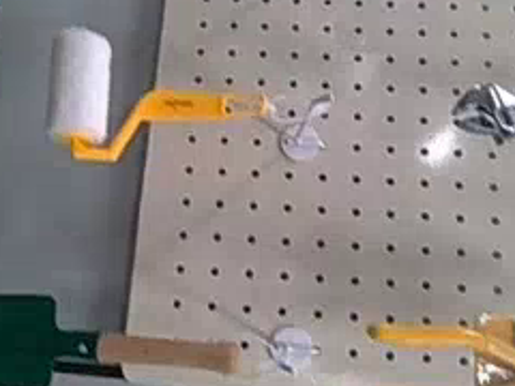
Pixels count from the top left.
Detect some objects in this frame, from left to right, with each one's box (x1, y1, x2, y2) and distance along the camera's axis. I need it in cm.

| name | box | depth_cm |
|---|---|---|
| yellow paint roller | [47, 28, 270, 163] | 32.5 |
| white suction cup hook | [266, 94, 335, 161] | 40.6 |
| white suction cup hook | [268, 326, 320, 375] | 37.0 |

